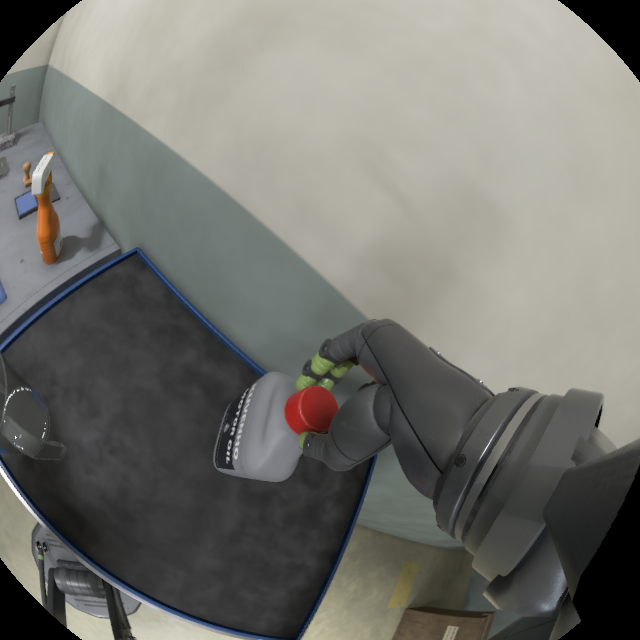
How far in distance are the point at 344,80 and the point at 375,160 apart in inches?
3.48

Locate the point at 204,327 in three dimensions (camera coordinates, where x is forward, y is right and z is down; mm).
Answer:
(405, -211, 14)

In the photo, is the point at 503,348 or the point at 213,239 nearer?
the point at 503,348

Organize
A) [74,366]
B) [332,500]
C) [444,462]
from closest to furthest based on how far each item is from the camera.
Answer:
[444,462]
[74,366]
[332,500]

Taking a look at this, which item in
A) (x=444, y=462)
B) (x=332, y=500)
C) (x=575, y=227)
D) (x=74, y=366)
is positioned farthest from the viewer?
(x=332, y=500)

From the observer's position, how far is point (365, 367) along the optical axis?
122 mm

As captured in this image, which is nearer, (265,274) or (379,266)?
(379,266)

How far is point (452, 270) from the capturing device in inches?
8.33

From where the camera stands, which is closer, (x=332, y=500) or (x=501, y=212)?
(x=501, y=212)

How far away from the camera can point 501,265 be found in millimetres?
186

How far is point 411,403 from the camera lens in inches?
3.01

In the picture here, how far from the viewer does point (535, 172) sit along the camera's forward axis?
4.82 inches

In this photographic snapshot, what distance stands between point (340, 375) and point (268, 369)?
10.08 inches

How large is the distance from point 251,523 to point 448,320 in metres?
0.40

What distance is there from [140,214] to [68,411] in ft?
1.17

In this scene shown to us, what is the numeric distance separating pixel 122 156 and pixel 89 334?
329 millimetres

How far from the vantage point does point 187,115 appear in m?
0.20

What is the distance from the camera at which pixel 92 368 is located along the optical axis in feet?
0.79

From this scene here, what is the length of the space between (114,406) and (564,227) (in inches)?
23.02

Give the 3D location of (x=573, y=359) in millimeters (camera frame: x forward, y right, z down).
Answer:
(188, 337, 53)

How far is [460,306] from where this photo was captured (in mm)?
228

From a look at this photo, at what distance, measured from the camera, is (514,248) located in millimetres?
171

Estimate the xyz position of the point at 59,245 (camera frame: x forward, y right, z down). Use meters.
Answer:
(0.277, -0.559, -0.160)
